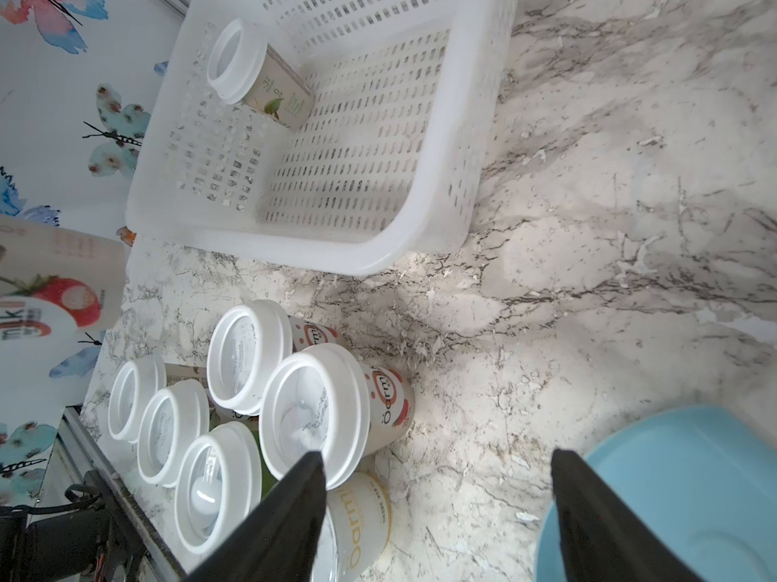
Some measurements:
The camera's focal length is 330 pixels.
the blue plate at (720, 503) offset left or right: 12 centimetres right
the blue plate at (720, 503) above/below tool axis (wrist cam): 5 centimetres down
